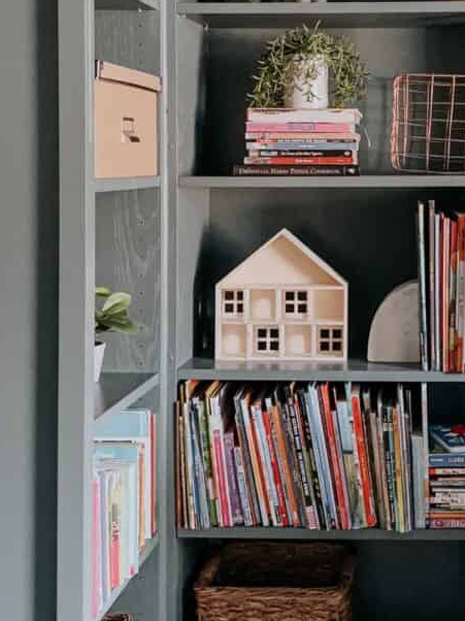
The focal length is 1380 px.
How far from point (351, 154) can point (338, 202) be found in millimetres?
307

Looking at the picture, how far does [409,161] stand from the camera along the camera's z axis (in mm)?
2797

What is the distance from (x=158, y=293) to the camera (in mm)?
2551

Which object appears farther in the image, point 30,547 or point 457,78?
point 457,78

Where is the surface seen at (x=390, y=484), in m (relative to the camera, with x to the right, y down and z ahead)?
(0.30, 0.33, 2.61)

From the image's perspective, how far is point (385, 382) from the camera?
8.87ft

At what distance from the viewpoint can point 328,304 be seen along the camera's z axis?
8.90ft

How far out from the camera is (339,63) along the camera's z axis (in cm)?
271

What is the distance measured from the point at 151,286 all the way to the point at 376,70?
716mm

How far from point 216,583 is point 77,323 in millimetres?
932

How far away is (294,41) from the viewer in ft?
8.79

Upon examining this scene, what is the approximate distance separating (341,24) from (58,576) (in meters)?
1.30

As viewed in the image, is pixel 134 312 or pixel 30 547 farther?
pixel 134 312

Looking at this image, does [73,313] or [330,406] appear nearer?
[73,313]

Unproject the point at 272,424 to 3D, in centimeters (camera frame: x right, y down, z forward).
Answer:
(8, 21, 261)

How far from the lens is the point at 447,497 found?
8.60ft

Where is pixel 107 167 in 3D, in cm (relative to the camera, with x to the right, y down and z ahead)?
(-19, -22, 216)

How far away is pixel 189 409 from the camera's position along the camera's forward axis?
2.63 metres

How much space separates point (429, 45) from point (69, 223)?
114 centimetres

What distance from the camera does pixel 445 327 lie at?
258 centimetres

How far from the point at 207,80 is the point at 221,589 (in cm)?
105
